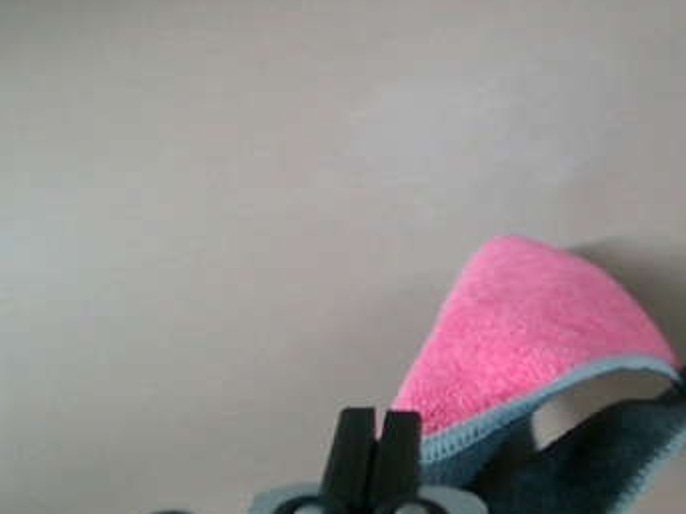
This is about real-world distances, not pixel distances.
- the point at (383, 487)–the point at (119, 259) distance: 483 mm.
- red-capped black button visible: N.
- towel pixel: (533, 329)
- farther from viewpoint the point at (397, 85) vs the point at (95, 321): The point at (95, 321).
